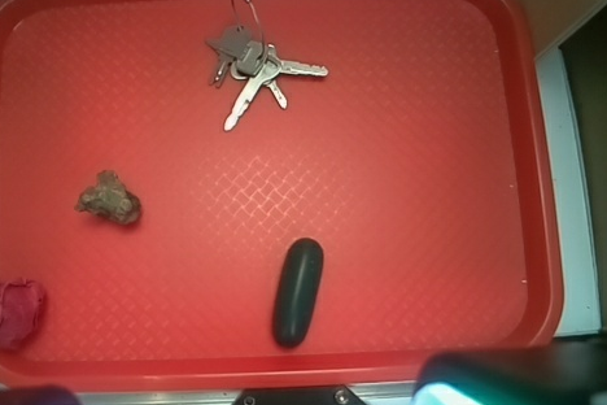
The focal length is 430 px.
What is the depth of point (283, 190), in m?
0.297
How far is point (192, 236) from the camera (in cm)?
29.5
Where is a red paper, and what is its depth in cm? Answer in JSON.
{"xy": [3, 313], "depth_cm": 25.1}
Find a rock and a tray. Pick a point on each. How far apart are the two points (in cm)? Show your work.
Rock: pixel (109, 197), depth ≈ 26.8 cm
Tray: pixel (520, 143), depth ≈ 29.5 cm
Gap across the image ≈ 28.4 cm
Depth gap = 29.5 − 26.8 = 2.7 cm
Straight-line distance = √(gap across the image² + depth gap²) = √(28.4² + 2.7²) = 28.5 cm
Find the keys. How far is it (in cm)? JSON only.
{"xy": [252, 65], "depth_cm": 29.9}
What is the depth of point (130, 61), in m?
0.305
